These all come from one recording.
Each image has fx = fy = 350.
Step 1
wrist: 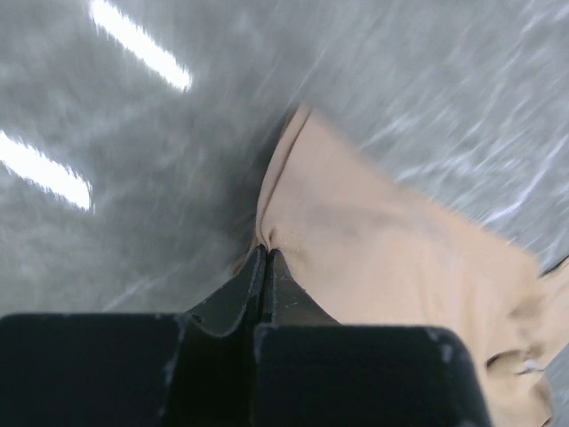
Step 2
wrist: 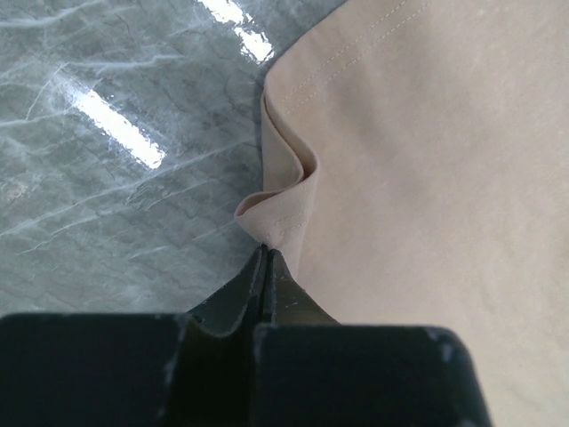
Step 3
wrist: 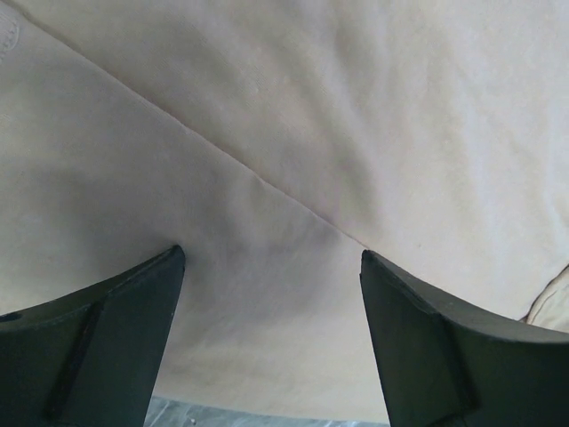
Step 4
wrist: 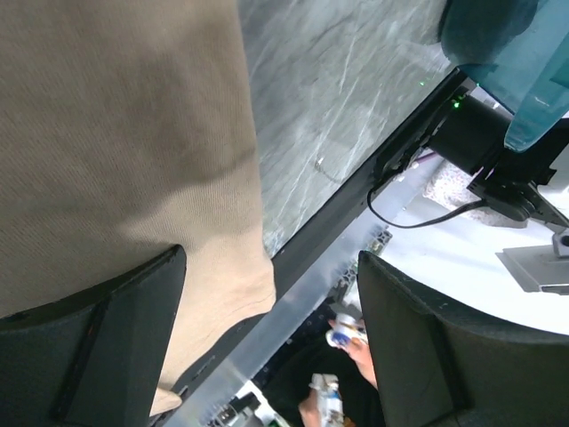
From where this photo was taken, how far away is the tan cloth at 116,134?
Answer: 9.1 centimeters.
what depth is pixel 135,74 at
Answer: 8.3 centimeters.
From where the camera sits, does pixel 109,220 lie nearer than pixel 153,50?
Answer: No.
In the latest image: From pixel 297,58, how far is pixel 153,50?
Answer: 5.9 centimeters.
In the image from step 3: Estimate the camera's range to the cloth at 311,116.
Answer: 15.0 centimeters.
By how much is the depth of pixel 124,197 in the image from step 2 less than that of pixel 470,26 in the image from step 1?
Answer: 12.3 centimeters.
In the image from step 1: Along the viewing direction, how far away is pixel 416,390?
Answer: 3.0 centimeters.
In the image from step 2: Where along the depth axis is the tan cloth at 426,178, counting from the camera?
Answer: 19.0 centimeters.
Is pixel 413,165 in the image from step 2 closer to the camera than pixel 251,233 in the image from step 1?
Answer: Yes.
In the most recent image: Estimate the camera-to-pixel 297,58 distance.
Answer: 12.6 centimeters.
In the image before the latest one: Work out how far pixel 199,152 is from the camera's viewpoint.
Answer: 13.7 centimeters.
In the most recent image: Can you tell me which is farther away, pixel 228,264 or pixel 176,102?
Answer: Pixel 228,264.
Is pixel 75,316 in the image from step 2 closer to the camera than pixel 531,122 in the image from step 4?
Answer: Yes.
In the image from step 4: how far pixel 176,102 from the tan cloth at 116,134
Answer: 1.9 centimeters.
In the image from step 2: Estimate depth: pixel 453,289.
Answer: 22.9 centimeters.
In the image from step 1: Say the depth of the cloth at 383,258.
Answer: 31.4 centimeters.
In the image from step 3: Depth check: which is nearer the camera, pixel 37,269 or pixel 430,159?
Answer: Pixel 37,269.
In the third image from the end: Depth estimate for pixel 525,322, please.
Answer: 25.8 centimeters.
